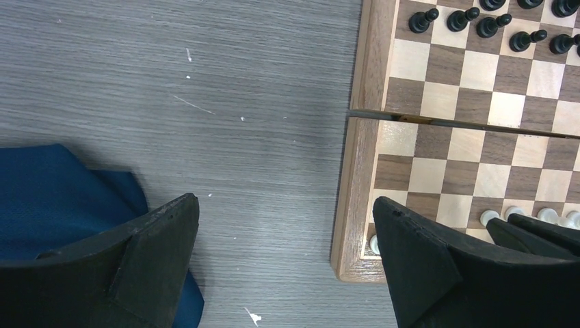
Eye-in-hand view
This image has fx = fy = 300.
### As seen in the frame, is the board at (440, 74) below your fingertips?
no

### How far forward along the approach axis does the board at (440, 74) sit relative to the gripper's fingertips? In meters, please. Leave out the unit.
0.128

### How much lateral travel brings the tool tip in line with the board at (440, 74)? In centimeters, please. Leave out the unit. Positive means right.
+12.5

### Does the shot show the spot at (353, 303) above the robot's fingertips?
no

